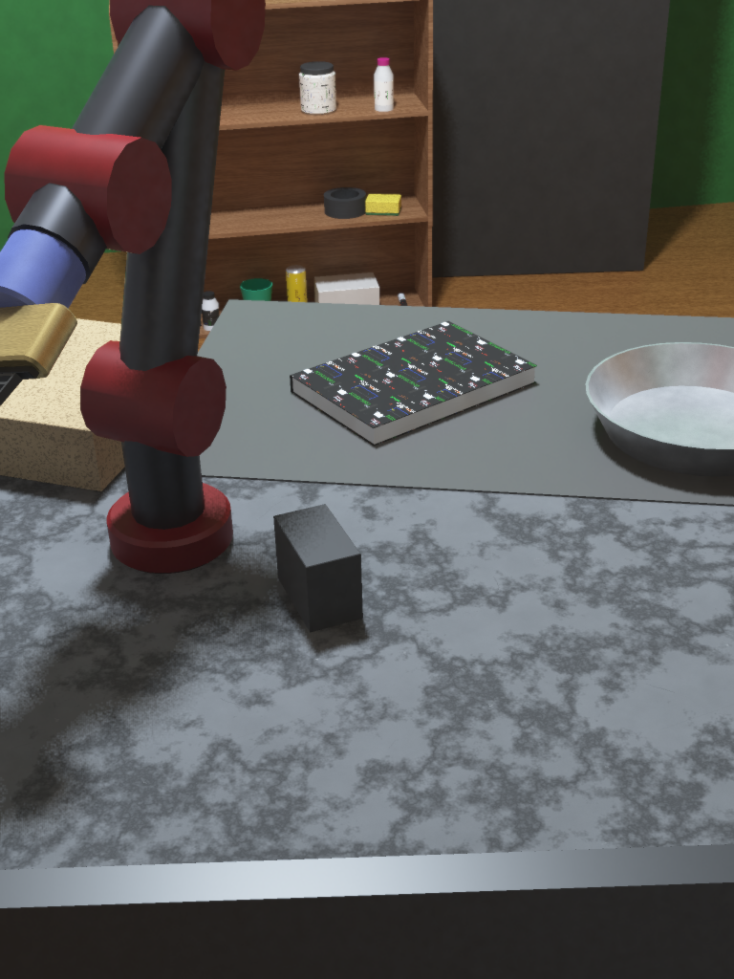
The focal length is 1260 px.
### Along the camera's optical axis, how much farther is the book located at (412,381) than the block located at (318,567)?
0.37m

### Find the depth of the point at (484,272).
3.67m

### I want to know how far the point at (299,61) is from the camera.
3.20m

### What depth does the camera see the point at (449,404) at?
1.36m

### Looking at this photo, what's the depth of the point at (661,228)?
3.97m

### What's the camera depth reading for the point at (448,109)?
3.42m

### I need to know which of the point at (289,544) and the point at (593,964) is farther from the camera.
The point at (289,544)

### How far from the point at (289,544) is the block located at (318,567)?
0.04m

